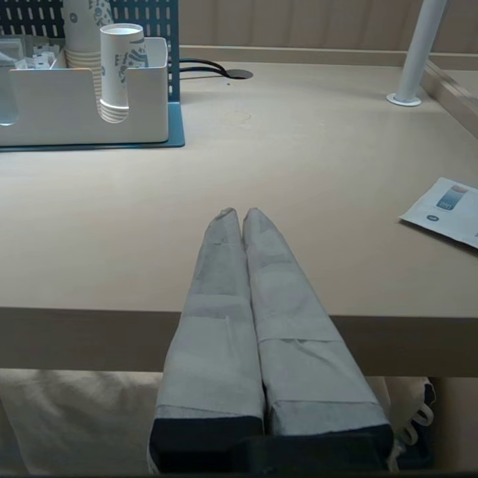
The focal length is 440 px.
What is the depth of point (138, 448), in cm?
72.4
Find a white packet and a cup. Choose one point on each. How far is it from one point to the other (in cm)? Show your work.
White packet: at (459, 211), depth ≈ 49.0 cm
Cup: at (123, 52), depth ≈ 53.8 cm
Offset across the image ≈ 43.4 cm
Depth offset = 53.8 - 49.0 = 4.8 cm
Distance = √(offset across the image² + depth offset²) = √(43.4² + 4.8²) = 43.7 cm
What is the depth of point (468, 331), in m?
0.389
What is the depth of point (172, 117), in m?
0.680
